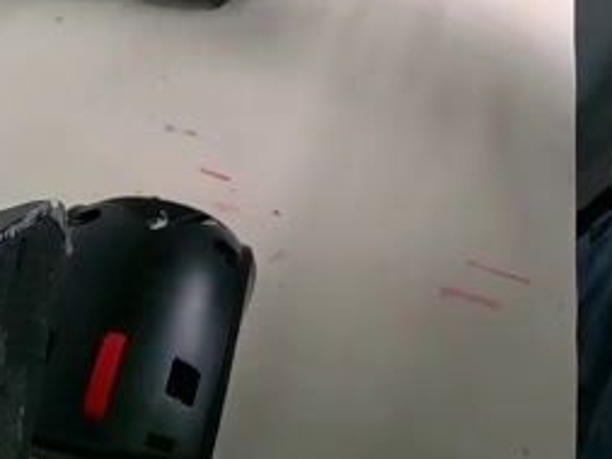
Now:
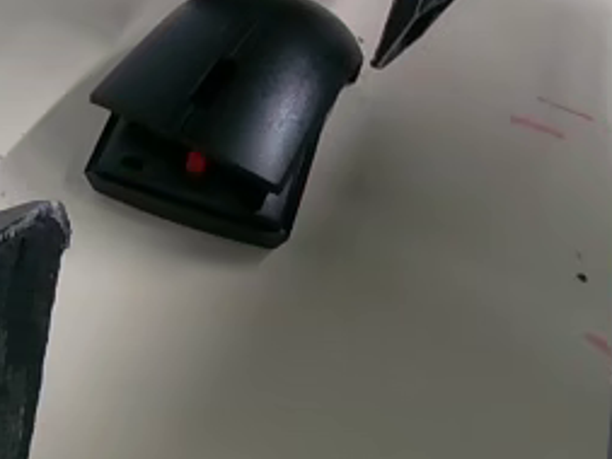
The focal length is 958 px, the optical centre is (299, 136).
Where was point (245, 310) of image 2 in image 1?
out of view
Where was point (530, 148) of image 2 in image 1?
[465, 325]
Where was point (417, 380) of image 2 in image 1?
out of view
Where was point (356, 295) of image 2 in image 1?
out of view
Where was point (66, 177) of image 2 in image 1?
out of view
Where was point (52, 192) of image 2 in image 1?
out of view
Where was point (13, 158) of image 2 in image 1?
out of view
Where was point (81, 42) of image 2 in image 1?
out of view
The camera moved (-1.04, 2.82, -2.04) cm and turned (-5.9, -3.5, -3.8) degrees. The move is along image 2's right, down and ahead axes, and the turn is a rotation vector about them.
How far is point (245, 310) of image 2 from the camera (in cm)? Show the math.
Same point in image 1: out of view, so can't triangulate
Depth by eye ~ 23.8 cm
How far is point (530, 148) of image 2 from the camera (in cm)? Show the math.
Same point in image 1: (465, 325)
Lens distortion: small
Without the rotation = (465, 325) rotated by (5.9, 3.5, 3.8) degrees = (513, 238)
Parallax in y = 238 - 148 = 90 px
Pixels from centre = 238 - 136 = 102 px
Depth = (focal length * move down - pixels from centre * move ahead) / parallax = (958 * 2.82 - 102 * (-2.04)) / 90 = (2701.56 - (-208.08)) / 90 = 2909.64 / 90 = 32.3 cm
